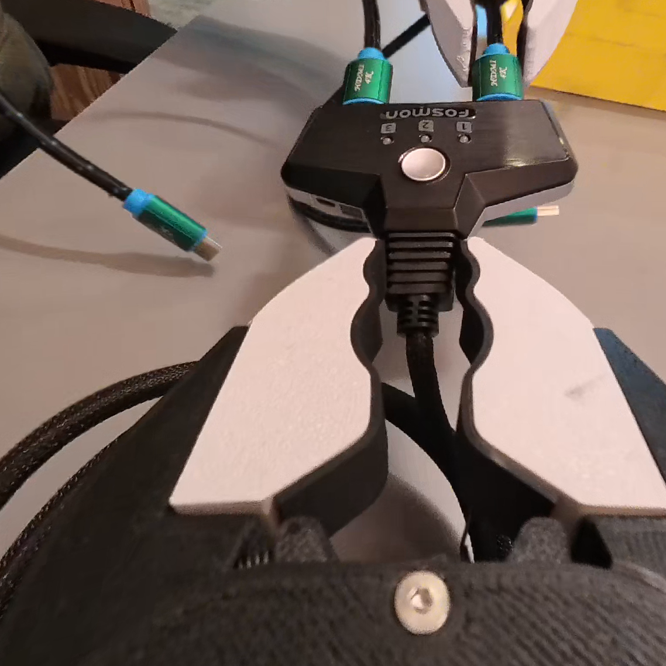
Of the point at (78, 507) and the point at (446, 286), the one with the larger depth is the point at (446, 286).
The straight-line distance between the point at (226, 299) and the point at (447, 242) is 12 cm.
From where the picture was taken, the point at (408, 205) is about 14 cm away.
